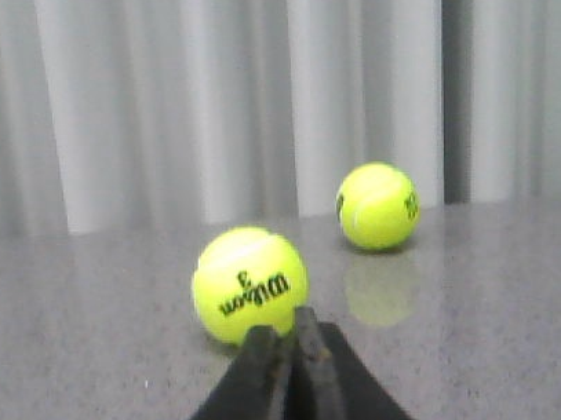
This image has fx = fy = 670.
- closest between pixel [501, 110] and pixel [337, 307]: pixel [337, 307]
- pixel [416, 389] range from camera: 0.340 metres
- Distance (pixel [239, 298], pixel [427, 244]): 0.240 metres
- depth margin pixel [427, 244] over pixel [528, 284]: 0.101 metres
